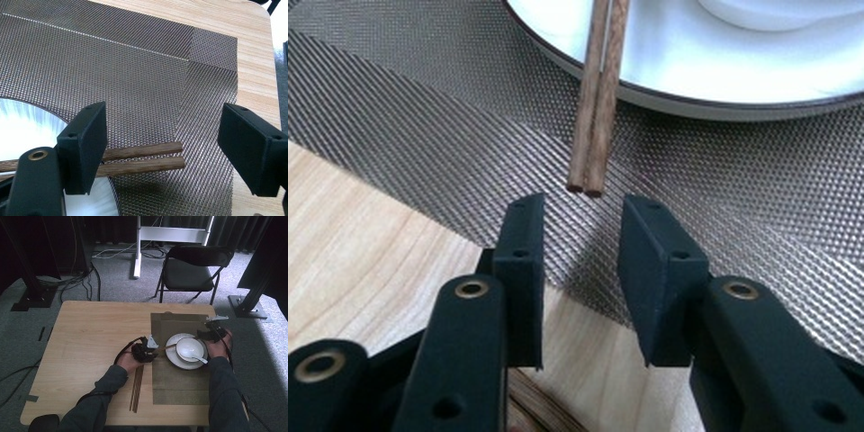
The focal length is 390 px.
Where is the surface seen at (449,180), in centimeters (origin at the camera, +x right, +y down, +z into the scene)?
(-4.8, -1.3, 14.3)

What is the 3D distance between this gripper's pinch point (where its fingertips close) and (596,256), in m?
0.016

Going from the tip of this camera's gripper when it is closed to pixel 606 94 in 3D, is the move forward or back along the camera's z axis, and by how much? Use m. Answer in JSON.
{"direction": "back", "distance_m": 0.017}

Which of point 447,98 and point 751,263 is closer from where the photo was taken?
point 751,263

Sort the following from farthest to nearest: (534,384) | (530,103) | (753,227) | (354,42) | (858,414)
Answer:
(354,42)
(530,103)
(753,227)
(534,384)
(858,414)

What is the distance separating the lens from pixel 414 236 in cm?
13.4

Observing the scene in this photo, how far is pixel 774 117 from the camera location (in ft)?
0.390

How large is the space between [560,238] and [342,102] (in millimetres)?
117

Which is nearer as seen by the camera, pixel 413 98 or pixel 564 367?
pixel 564 367

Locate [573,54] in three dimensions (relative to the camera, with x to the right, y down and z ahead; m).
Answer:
(-0.001, -0.061, 0.148)

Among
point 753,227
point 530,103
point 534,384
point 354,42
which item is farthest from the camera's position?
point 354,42

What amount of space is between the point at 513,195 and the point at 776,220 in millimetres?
88

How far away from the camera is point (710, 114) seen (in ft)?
0.391

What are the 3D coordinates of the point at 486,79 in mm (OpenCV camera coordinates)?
(-38, -58, 163)

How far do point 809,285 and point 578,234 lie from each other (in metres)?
0.071

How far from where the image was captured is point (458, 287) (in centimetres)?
7.1

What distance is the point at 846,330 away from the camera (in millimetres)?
116

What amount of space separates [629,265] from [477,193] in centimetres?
6.8

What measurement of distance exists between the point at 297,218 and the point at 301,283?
27mm

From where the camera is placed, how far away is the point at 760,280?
0.122m

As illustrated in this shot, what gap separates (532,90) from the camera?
0.159 m

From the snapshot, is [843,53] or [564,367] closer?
[564,367]

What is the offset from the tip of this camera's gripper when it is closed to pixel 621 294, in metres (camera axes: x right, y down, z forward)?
(0.013, 0.017, 0.008)

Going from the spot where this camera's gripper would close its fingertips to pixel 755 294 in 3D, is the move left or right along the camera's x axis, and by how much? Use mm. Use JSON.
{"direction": "right", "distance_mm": 31}

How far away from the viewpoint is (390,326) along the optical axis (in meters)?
0.121

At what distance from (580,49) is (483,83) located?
0.142ft

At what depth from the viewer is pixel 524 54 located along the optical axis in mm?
168
